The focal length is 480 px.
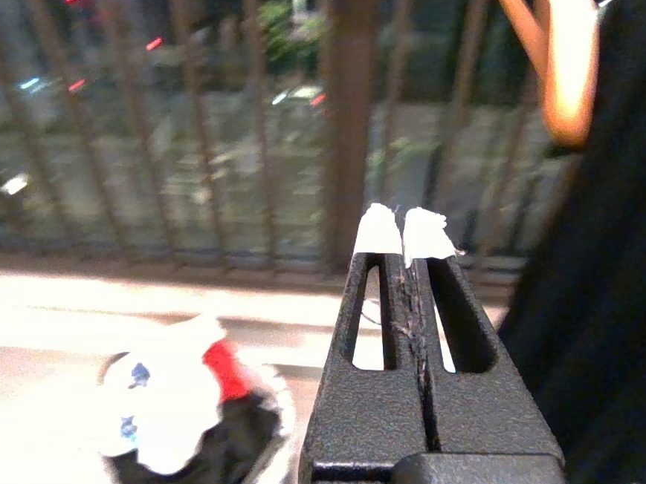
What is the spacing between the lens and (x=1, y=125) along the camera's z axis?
1.10 meters

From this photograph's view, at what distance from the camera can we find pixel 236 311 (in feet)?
4.15

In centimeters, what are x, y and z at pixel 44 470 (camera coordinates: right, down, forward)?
(-69.7, 57.6, 125.9)

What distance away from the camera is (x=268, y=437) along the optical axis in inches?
37.08

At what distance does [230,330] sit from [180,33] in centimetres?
74.5

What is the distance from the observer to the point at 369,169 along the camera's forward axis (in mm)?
1045

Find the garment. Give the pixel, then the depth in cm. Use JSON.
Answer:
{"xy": [163, 404], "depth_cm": 91.0}

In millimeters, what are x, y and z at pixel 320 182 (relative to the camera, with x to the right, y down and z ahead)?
(-6, -134, 1103)

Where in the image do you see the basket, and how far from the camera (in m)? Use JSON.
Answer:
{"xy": [265, 418], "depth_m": 0.986}

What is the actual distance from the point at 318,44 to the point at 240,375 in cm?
68.3

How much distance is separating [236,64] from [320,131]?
0.686 feet

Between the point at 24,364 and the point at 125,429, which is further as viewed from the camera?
the point at 24,364

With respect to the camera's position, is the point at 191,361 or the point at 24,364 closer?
the point at 191,361

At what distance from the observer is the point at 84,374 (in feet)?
4.75

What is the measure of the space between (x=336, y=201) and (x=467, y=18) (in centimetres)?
46.3

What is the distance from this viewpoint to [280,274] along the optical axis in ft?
4.21

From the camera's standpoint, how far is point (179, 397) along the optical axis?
0.91m

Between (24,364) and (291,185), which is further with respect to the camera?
(24,364)

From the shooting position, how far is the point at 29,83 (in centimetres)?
100.9
